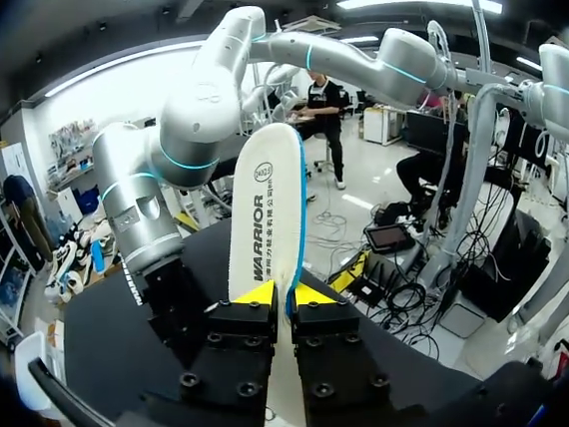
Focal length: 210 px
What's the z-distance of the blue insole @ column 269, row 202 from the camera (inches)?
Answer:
5.2
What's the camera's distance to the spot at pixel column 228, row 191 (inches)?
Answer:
85.0
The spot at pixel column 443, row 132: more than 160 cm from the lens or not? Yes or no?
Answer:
No.
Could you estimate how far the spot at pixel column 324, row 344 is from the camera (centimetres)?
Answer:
6.8
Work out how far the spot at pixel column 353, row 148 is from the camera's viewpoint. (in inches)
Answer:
134.5
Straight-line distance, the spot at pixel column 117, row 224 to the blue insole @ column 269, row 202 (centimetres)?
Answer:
22.2
